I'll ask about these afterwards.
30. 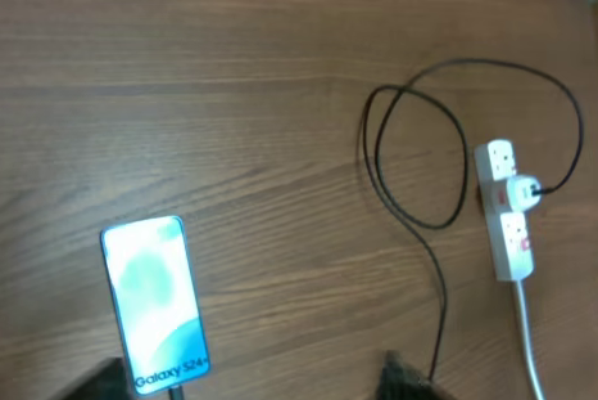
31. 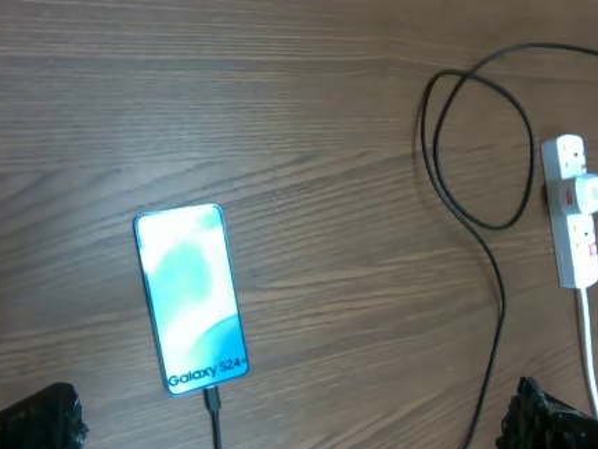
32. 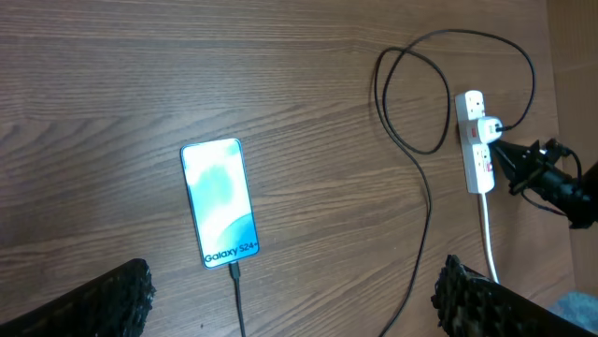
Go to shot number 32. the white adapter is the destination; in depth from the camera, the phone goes farther
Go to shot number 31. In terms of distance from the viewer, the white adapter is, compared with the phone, farther.
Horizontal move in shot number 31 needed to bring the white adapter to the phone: left.
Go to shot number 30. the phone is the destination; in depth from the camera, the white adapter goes closer
